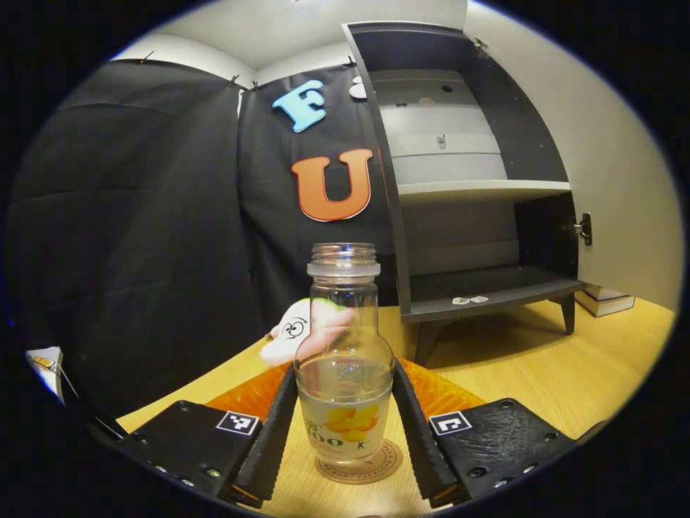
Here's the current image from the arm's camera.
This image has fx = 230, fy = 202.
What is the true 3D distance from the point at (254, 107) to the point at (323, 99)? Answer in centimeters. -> 34.9
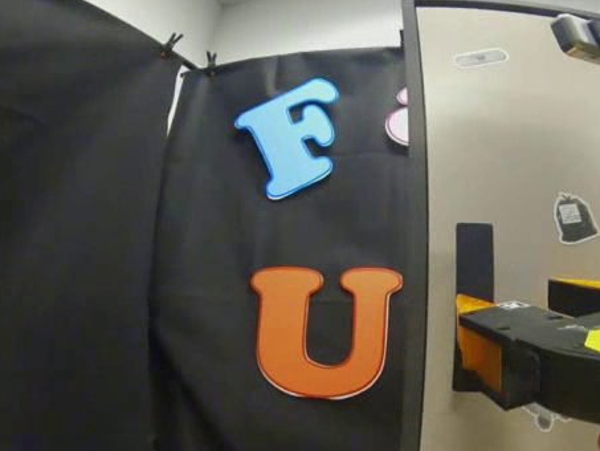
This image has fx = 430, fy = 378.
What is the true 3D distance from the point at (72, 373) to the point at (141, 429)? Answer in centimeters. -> 20.9
